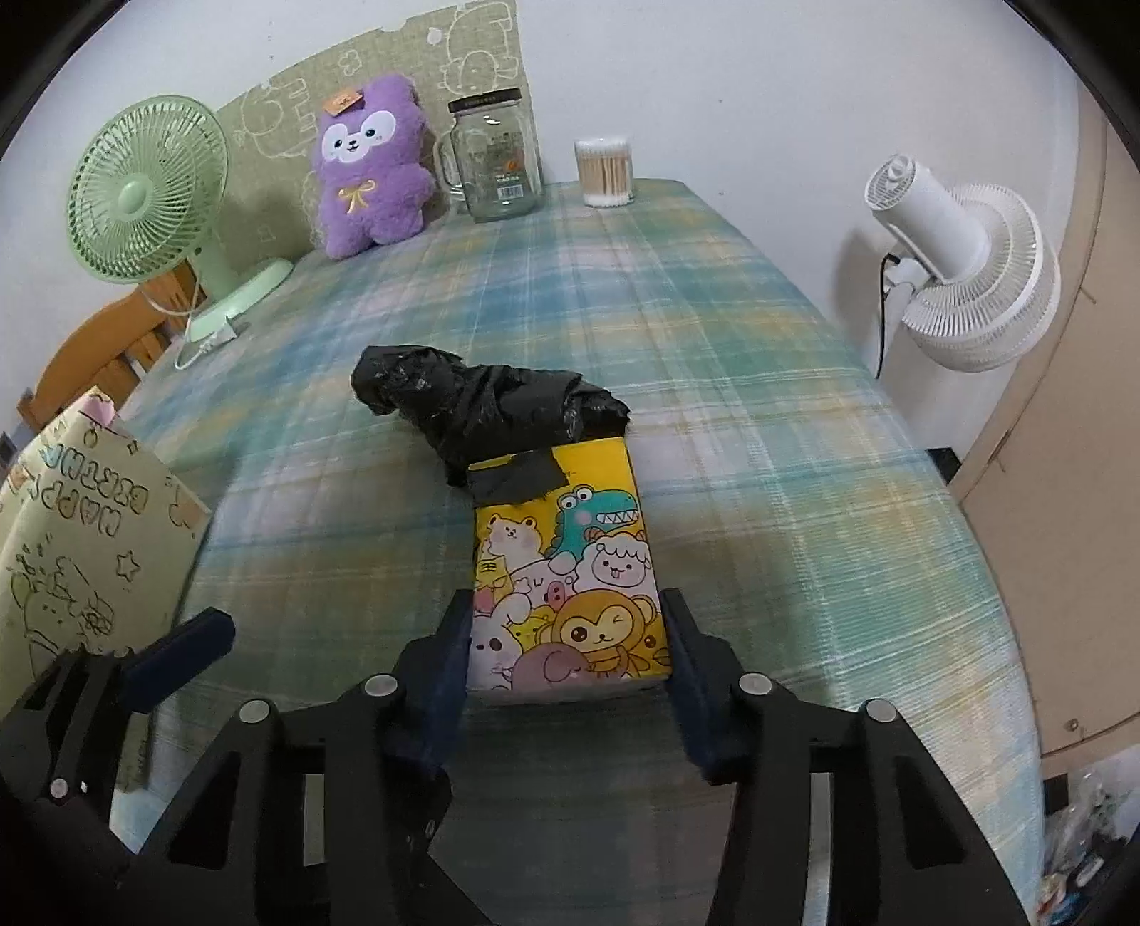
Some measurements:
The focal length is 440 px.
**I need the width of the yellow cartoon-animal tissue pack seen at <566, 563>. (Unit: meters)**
Around 0.047 m, I'd say.

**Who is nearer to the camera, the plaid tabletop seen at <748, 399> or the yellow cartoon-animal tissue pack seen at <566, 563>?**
The yellow cartoon-animal tissue pack is closest.

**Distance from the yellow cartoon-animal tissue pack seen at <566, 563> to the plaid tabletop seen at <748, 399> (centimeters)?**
My estimate is 11.7 cm.

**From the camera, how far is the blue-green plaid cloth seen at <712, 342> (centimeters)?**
About 20.4 cm from the camera.

